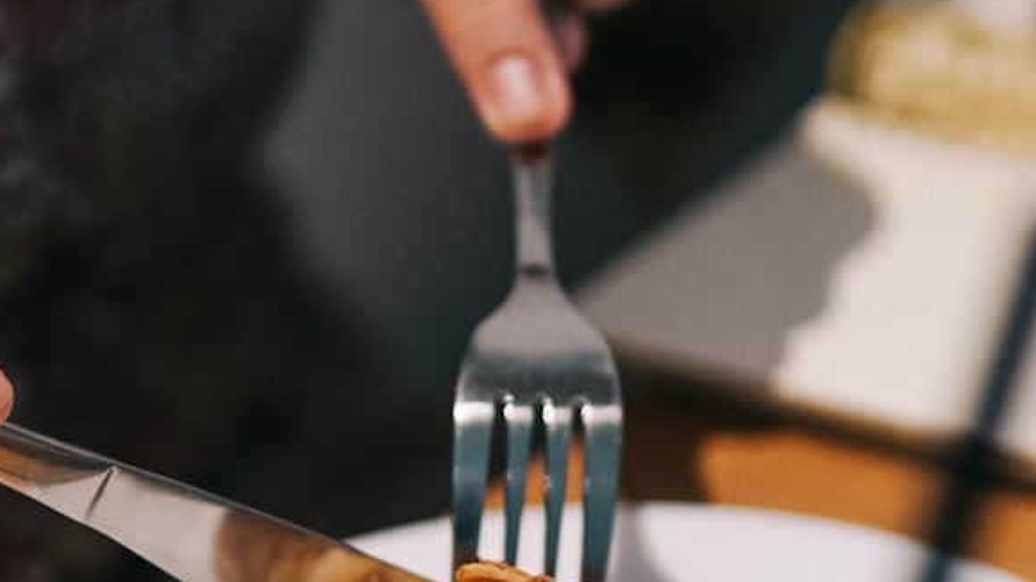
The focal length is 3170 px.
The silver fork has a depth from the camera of 58 centimetres.
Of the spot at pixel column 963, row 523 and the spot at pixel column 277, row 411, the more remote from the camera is the spot at pixel column 277, row 411.
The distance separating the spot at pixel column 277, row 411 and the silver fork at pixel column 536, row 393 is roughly 20 centimetres.
